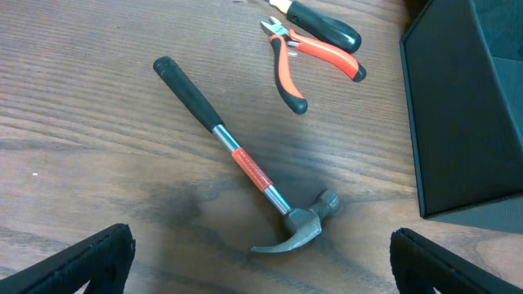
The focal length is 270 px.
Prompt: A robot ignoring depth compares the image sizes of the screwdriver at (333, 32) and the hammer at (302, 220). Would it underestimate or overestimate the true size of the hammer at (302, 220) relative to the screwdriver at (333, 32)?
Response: overestimate

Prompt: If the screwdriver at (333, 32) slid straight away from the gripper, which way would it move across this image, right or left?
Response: right

